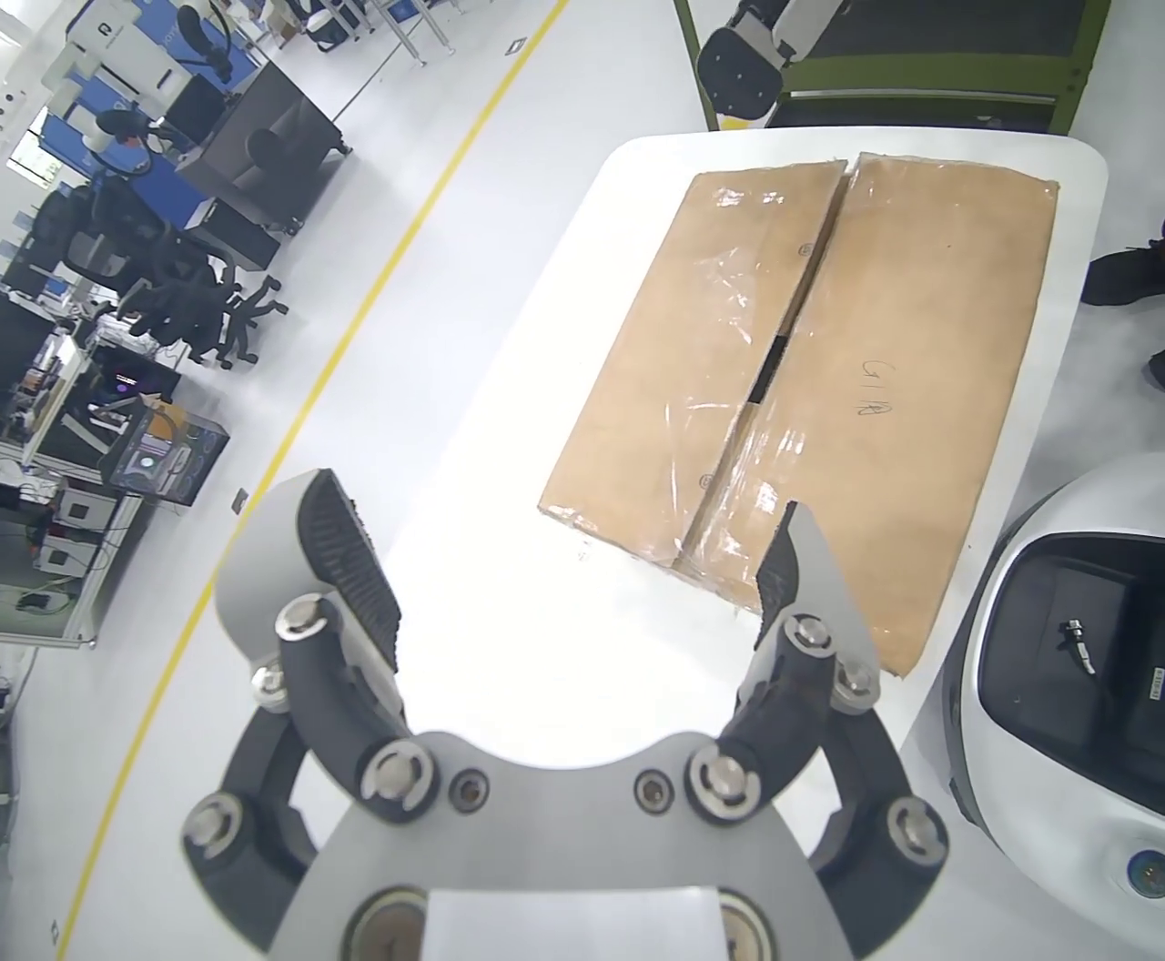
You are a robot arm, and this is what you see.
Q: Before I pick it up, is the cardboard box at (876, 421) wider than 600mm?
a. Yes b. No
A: b
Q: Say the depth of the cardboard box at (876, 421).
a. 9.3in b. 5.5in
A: a
